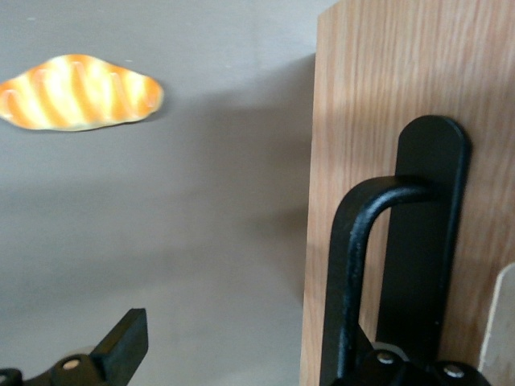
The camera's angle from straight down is 21°.
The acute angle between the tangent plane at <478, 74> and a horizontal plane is 86°.
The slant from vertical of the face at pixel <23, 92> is 73°.
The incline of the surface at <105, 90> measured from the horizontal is 11°.
